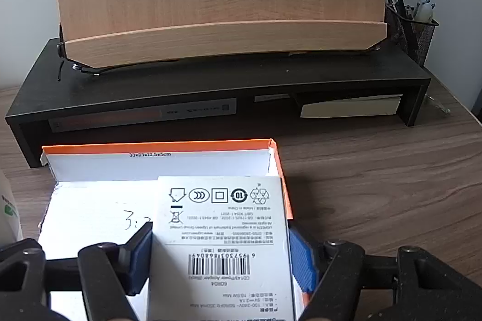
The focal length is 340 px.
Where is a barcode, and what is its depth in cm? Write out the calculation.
Position in the image: (210, 265)
Opposite edges: (188, 264), (249, 264)
Size in pixels = 249 − 188 = 61 px
True size ≈ 2.2 cm
Distance from the camera = focal length × true size / size in pixels = 340 × 2.2 / 61 = 12.3 cm
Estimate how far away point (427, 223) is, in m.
0.296
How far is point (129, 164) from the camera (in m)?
0.325
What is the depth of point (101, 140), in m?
0.394
